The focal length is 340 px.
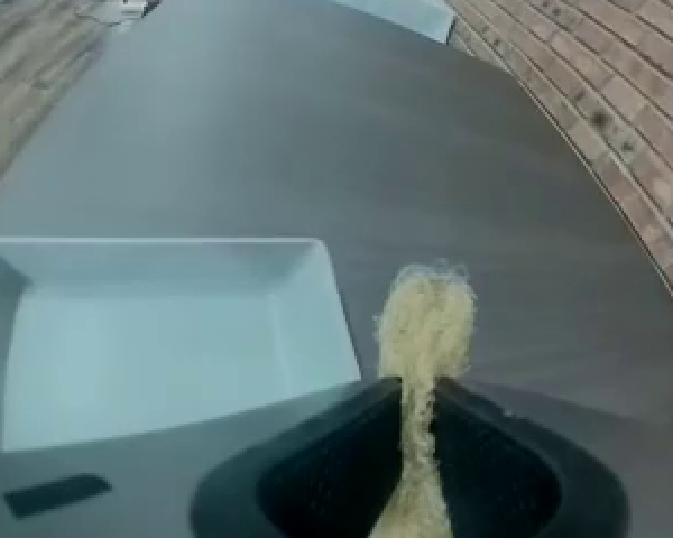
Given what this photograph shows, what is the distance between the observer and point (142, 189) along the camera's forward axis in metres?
0.24

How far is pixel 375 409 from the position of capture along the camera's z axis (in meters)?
0.10

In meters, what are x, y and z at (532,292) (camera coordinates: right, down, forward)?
(0.190, 0.028, 0.299)

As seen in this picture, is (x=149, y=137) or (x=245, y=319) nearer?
(x=245, y=319)

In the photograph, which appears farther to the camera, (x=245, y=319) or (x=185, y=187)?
(x=185, y=187)

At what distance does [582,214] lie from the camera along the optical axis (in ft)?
1.38

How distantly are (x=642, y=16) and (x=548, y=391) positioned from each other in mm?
737

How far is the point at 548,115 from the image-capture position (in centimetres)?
63.1

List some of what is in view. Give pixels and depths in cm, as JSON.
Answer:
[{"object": "pan", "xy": [137, 335], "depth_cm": 18.6}]

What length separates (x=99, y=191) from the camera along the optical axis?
0.751ft

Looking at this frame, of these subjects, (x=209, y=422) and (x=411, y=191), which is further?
(x=411, y=191)

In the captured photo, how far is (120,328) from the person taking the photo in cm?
18.5

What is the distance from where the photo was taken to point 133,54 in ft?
1.04

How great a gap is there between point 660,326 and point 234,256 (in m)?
0.51

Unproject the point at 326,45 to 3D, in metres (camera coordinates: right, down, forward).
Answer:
(-0.028, -0.341, 0.461)

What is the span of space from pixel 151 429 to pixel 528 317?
0.962 ft

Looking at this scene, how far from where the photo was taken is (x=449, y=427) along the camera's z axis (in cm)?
9.8

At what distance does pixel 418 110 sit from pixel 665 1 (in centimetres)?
57.1
